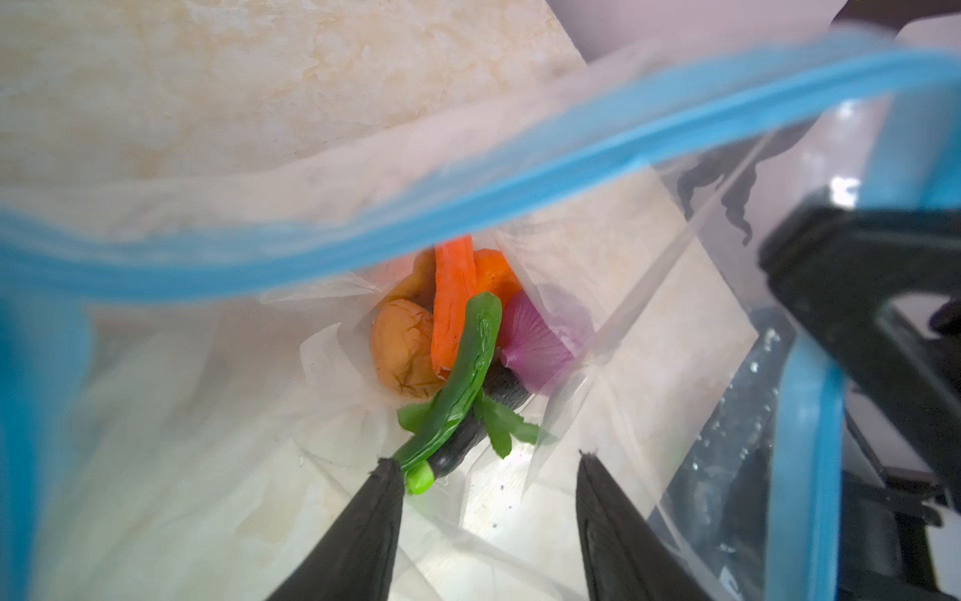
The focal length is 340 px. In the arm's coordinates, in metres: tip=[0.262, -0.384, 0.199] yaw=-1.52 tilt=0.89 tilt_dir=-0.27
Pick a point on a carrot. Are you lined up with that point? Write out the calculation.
Carrot: at (455, 253)
Where the gripper would land if it went straight down: (418, 455)
Error right in the picture ≈ 0.023 m
Error up in the picture ≈ 0.121 m
Picture right, in the arm's axes = (cos(yaw), sin(yaw)) = (cos(-1.52), sin(-1.52)) = (0.051, -0.999)
Picture up, in the arm's axes = (-sin(yaw), cos(yaw)) = (0.999, 0.051)
Move = error right × picture right + error up × picture up = 0.023 × (0.051, -0.999) + 0.121 × (0.999, 0.051) = (0.122, -0.017) m
New position = tip + move = (0.262, -0.384) + (0.122, -0.017) = (0.384, -0.401) m
Length of the move = √(0.122² + (-0.017)²) = 0.123 m
Lined up (within 0.02 m)? 0.123 ≥ 0.02, so no
